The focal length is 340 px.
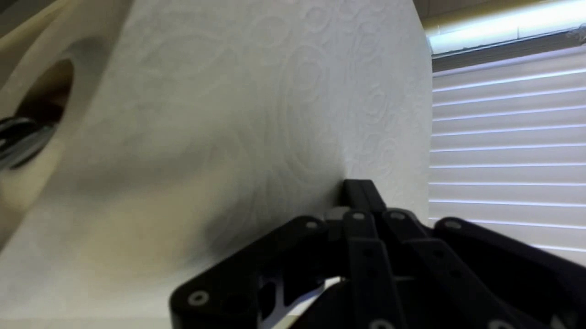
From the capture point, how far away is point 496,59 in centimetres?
39.9

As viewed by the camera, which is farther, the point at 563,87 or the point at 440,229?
the point at 563,87

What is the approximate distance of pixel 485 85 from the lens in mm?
402

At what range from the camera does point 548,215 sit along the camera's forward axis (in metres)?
0.33

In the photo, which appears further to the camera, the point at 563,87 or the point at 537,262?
the point at 563,87

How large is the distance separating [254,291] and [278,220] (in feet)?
0.16

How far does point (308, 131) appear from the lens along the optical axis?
5.48 inches

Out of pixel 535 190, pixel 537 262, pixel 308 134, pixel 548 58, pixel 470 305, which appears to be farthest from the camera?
pixel 548 58

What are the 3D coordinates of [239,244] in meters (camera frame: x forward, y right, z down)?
(0.127, -0.021, 0.030)

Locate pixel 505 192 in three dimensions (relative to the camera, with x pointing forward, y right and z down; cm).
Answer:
(35.6, 22.2, 2.8)

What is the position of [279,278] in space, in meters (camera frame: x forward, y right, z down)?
(0.103, -0.005, 0.035)

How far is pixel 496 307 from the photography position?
7.4 cm

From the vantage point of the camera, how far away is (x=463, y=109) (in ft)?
1.34

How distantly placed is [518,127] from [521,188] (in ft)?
0.23

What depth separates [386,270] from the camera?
0.09 m

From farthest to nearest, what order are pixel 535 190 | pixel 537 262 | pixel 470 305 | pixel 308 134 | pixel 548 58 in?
pixel 548 58, pixel 535 190, pixel 308 134, pixel 537 262, pixel 470 305

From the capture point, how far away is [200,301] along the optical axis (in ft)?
0.28

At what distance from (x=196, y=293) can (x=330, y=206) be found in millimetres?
85

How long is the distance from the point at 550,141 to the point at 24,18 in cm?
60.0

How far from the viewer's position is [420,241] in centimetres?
10.3

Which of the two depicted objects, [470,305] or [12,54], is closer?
[470,305]

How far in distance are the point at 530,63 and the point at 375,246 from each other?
1.301ft

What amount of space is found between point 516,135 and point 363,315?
1.245 feet
